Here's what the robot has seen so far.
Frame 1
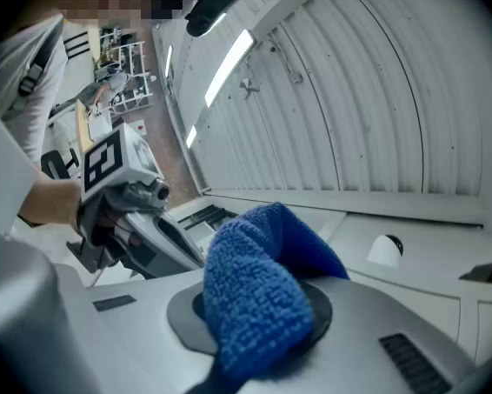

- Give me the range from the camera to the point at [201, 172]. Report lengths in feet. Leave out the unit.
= 15.1
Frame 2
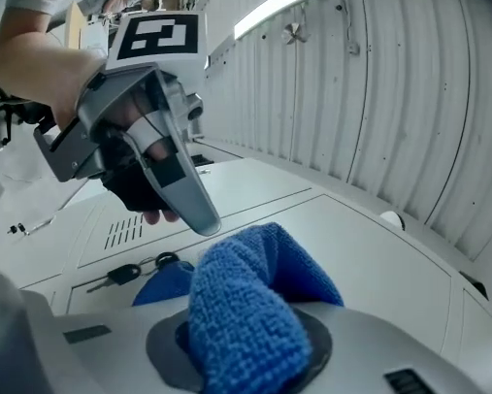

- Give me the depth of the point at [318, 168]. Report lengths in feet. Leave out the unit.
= 4.7
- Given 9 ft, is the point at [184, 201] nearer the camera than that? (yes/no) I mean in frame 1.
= No
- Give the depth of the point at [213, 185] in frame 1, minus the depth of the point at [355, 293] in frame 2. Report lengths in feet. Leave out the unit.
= 14.0
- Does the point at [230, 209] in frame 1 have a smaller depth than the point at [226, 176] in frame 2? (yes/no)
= No
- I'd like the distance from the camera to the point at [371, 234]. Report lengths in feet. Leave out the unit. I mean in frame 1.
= 2.1
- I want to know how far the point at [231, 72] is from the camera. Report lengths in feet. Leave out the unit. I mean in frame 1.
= 3.6
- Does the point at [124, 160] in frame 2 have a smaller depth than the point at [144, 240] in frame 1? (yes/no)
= No
